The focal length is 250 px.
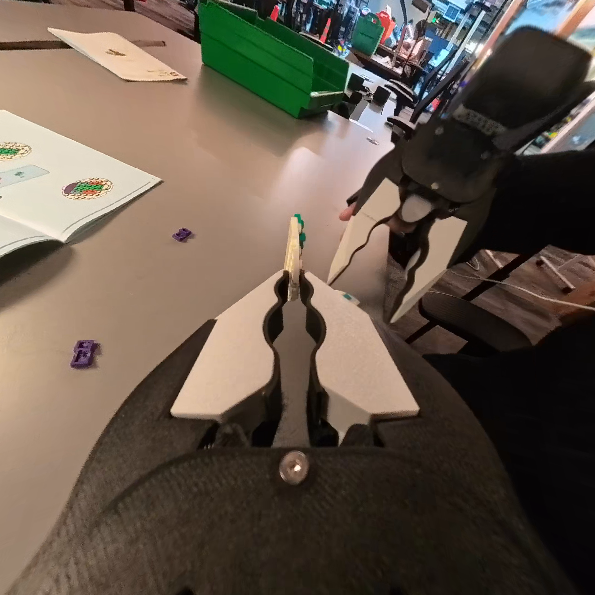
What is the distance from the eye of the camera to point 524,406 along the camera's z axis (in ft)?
0.77

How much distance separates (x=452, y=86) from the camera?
2.63 meters

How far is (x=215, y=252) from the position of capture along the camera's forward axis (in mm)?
240

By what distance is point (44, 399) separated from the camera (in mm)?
135

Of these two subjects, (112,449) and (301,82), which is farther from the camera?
(301,82)

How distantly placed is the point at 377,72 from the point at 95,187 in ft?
14.06

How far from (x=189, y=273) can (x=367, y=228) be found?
15.8 cm

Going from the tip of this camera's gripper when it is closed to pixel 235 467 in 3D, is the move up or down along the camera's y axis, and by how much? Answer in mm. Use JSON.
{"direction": "down", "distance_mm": 49}

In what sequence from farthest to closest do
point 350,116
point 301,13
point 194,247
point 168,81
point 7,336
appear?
point 301,13, point 350,116, point 168,81, point 194,247, point 7,336

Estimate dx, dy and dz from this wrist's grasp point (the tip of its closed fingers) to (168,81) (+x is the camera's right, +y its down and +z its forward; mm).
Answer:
(-232, -373, 296)

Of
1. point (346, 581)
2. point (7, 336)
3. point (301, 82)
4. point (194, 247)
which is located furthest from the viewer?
point (301, 82)

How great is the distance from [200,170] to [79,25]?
483mm

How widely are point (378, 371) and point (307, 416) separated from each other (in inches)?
4.67

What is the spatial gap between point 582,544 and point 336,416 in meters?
0.23

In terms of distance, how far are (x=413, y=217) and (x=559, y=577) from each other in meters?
0.23

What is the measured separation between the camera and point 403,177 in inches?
8.37

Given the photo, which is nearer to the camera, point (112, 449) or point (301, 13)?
point (112, 449)

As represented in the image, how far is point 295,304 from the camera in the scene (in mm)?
233

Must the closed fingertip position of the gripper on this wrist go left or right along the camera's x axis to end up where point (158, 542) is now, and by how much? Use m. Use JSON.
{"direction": "left", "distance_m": 0.023}

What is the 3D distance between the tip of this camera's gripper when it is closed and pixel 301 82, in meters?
0.54

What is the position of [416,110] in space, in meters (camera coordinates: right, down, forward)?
(0.991, -1.551, 2.070)

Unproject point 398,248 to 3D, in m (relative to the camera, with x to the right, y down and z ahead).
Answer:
(0.131, -0.064, 0.323)

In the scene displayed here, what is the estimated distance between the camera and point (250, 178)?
0.34 meters

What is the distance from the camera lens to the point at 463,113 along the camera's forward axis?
0.17 m

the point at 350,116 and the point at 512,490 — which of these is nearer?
the point at 512,490

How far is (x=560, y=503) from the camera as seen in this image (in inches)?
6.91

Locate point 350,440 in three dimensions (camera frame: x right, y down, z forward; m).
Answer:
(0.012, 0.033, 0.058)
